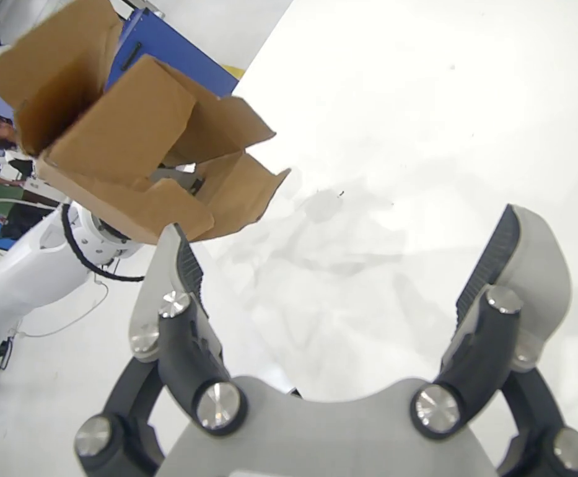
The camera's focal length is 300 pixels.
Could you estimate how far the point at (221, 259) is from the camera (inches)?
20.2 in
Camera-to-point at (84, 321) range (inches)?
116.2 in
Between the point at (407, 180) and the point at (221, 259), how far is it (inches)?
12.8 in
What's the z-distance of the point at (56, 352) from the camera (inches)?
125.5 in
Does the point at (204, 10) lie farther from the camera than the point at (407, 180)?
Yes
how far the point at (204, 10) from the point at (448, 295)
(Unit: inches)
195.3 in
The point at (374, 79) — depth (inches)?
15.9 in
